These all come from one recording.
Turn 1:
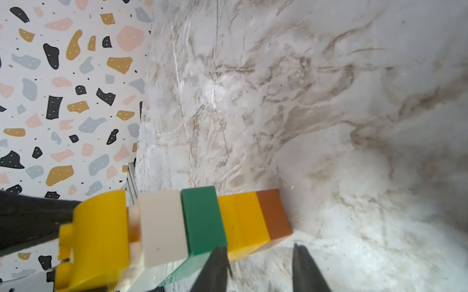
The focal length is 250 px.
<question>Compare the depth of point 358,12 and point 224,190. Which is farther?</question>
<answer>point 224,190</answer>
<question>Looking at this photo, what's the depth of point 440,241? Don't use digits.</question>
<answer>four inches</answer>
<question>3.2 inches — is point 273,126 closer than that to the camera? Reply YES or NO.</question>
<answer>NO</answer>
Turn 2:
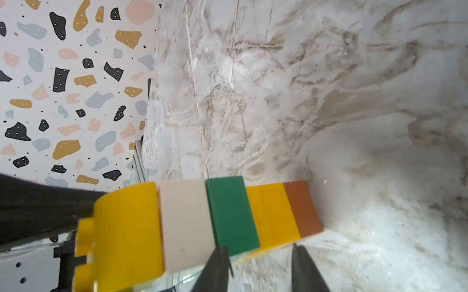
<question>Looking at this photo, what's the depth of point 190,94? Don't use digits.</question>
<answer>fourteen inches</answer>
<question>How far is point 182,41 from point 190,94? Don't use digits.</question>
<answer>four inches</answer>
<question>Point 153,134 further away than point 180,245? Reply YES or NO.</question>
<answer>YES</answer>
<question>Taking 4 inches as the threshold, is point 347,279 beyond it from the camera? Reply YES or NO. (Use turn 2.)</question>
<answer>YES</answer>
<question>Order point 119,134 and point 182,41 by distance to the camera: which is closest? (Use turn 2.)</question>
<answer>point 182,41</answer>
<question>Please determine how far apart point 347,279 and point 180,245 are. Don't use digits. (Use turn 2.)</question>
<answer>four inches</answer>
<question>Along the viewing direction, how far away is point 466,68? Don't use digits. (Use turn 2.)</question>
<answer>three inches</answer>
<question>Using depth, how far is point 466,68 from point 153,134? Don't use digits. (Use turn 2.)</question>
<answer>twenty-one inches</answer>
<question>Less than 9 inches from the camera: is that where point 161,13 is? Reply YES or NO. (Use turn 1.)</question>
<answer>NO</answer>
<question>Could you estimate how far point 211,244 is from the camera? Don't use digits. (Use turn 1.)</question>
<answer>five inches</answer>
